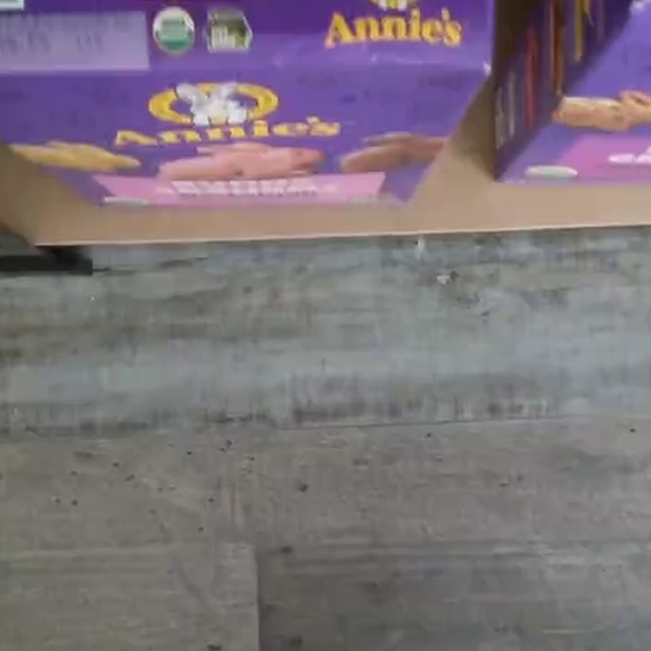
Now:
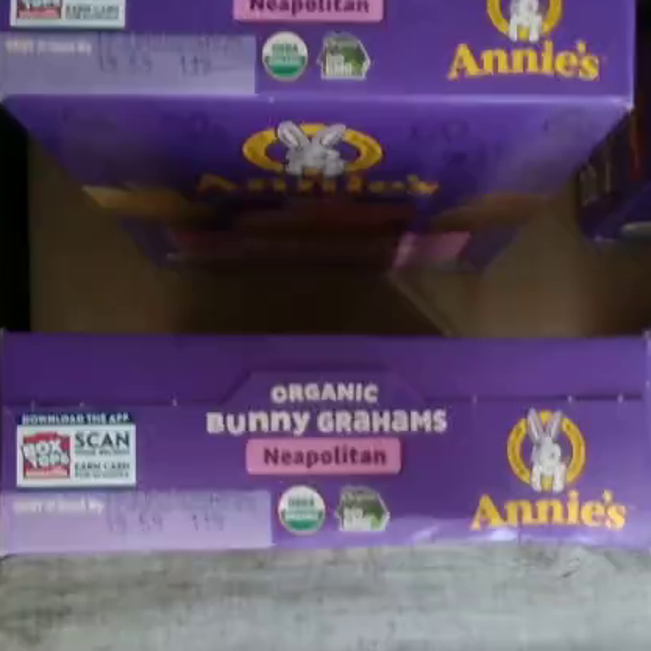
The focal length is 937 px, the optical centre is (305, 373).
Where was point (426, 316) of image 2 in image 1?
hidden
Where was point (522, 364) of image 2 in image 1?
out of view
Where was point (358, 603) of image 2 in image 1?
[292, 343]
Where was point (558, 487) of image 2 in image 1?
[403, 10]
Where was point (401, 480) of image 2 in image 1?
[264, 4]
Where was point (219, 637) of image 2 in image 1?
[162, 376]
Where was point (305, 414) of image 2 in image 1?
out of view
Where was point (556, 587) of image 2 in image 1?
[476, 325]
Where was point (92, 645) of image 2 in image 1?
[43, 384]
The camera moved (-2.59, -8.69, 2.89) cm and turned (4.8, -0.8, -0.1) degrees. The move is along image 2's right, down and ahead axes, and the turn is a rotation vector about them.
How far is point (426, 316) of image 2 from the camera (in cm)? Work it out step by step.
Match in image 1: hidden, so can't triangulate
Depth by eye ≈ 40.3 cm
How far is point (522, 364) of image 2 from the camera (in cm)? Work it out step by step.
Match in image 1: out of view, so can't triangulate
Depth by eye ≈ 19.3 cm
